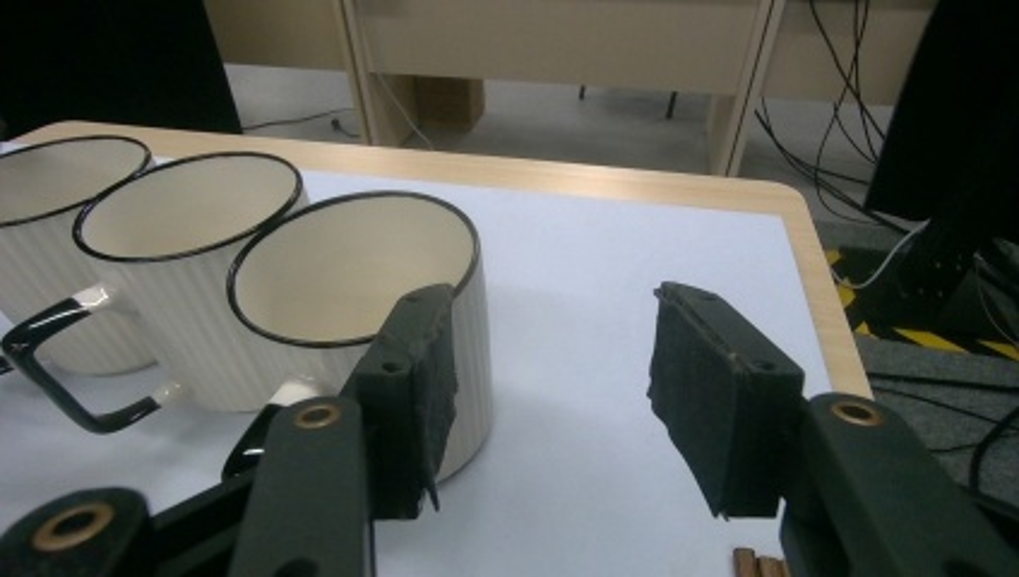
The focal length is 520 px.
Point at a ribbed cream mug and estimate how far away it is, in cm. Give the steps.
Position in the image: (164, 229)
Endpoints: (127, 427), (174, 162)
Apparent size = sqrt((174 - 127)^2 + (427 - 162)^2) = 269 px
Physical size ≈ 11.9 cm
Depth = focal length * physical size / apparent size = 520 * 11.9 / 269 = 23.0 cm
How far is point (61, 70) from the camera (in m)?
1.20
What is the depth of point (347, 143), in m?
2.05
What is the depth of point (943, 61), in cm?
107.0
